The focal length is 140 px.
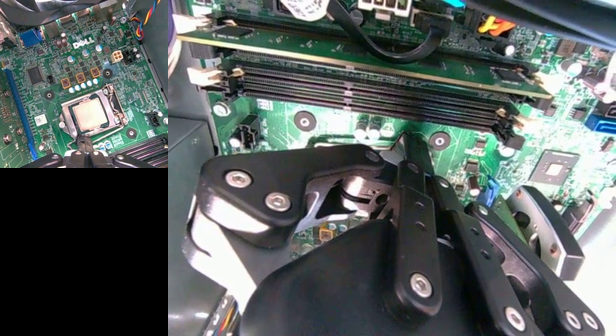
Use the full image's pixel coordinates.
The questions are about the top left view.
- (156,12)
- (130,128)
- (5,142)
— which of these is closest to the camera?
(5,142)

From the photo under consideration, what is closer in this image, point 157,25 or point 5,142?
point 5,142

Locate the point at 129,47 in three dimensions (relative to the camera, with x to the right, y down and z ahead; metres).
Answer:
(0.056, -0.046, 0.177)

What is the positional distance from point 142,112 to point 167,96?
40 millimetres

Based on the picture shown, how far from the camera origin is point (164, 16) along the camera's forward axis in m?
0.137

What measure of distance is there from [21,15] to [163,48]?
0.144 metres

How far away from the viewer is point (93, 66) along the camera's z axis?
173 mm

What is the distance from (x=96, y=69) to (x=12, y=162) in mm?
124

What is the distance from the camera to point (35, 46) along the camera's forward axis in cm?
17.3

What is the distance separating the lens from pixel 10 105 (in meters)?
0.140

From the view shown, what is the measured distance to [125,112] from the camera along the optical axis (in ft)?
0.554

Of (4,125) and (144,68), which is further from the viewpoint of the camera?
(144,68)

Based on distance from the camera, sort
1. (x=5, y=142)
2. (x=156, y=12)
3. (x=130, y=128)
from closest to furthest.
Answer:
1. (x=5, y=142)
2. (x=156, y=12)
3. (x=130, y=128)

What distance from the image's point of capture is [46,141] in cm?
16.1

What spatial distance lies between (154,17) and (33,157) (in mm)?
195

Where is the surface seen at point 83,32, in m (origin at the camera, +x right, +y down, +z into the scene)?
(-0.001, -0.066, 0.177)

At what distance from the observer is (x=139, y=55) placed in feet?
0.536

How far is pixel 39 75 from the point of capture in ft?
0.549

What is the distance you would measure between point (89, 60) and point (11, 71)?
0.097m

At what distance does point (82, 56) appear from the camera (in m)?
0.172

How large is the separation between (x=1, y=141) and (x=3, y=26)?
120 millimetres

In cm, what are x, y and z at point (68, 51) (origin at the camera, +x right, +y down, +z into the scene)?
(-2.0, -4.1, 17.3)

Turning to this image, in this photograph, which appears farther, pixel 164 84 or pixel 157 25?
pixel 164 84
